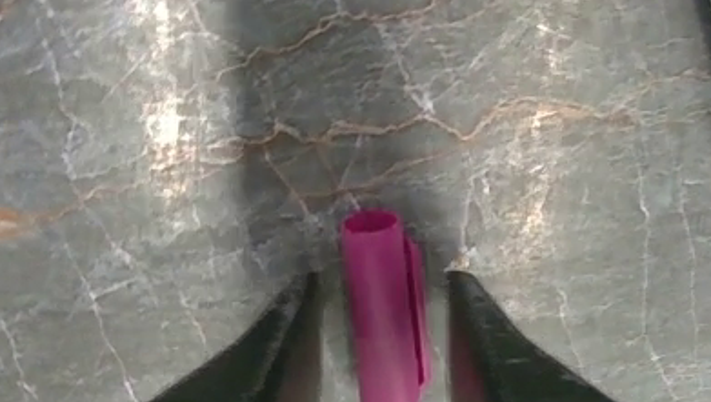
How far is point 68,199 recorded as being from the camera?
0.143 m

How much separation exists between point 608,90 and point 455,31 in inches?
1.18

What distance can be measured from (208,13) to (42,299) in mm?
64

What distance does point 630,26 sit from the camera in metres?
0.134

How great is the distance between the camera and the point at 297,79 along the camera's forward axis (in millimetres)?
136

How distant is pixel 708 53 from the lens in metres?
0.136

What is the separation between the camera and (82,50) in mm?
132

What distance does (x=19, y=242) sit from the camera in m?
0.146

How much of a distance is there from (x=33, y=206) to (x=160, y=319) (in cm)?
3.1

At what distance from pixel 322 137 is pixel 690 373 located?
3.70 inches

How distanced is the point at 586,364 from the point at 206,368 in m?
0.091

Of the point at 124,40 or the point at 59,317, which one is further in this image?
the point at 59,317

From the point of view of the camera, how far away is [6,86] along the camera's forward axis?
13.4 centimetres

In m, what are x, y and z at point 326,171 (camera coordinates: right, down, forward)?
(-0.005, -0.005, 0.143)

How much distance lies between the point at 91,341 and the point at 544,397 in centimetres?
9.9

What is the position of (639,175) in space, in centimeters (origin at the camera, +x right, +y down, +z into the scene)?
(5.3, -0.5, 14.5)

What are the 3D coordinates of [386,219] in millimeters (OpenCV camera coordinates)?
(6, 3, 142)

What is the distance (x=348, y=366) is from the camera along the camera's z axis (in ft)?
0.526

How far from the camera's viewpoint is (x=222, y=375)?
98 mm

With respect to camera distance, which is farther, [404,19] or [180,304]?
[180,304]
